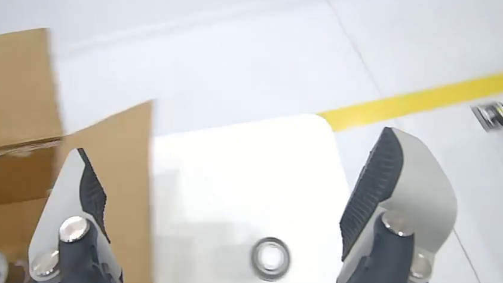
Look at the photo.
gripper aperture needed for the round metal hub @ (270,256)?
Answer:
5.1 cm.
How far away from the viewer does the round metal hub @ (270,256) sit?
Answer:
38.9 cm.
